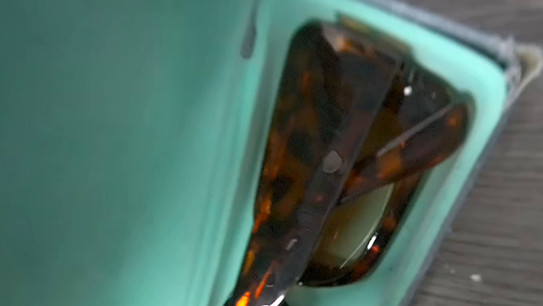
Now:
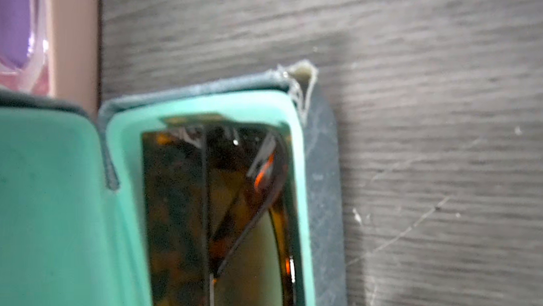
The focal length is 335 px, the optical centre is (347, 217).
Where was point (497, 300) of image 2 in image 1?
[540, 161]
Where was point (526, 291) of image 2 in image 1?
out of view
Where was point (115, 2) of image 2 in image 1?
out of view
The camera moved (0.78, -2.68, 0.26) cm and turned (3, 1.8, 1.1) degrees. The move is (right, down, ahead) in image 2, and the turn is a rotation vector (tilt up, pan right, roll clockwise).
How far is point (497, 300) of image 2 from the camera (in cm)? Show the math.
In image 1: (540, 161)
Lens distortion: small
With the camera's turn undone = (540, 161) rotated by (-3, -1.8, -1.1) degrees = (524, 176)
Parallax in y = 176 - 300 = -124 px
Pixels from centre = 176 - 217 = -41 px
Depth = (focal length * move down - pixels from centre * move ahead) / parallax = (335 * (-2.68) - (-41) * 0.26) / (-124) = (-897.8 - (-10.66)) / (-124) = -887.14 / (-124) = 7.2 cm
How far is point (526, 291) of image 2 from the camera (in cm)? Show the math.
In image 1: out of view, so can't triangulate
Estimated depth: about 7.5 cm
